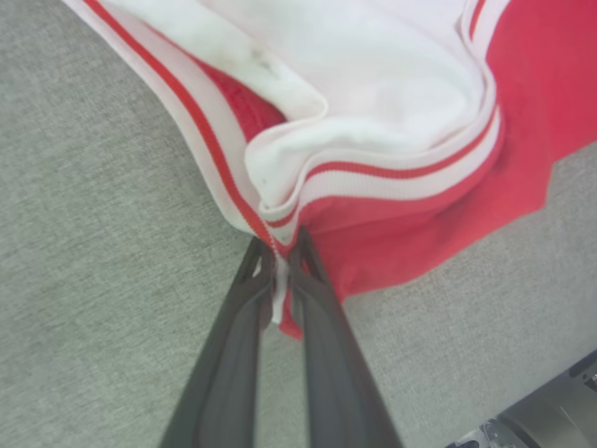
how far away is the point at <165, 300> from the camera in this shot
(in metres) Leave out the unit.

0.113

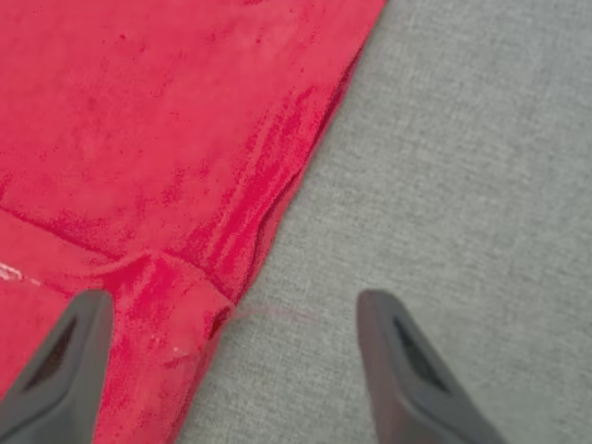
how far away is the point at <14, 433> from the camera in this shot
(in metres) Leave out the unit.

0.072

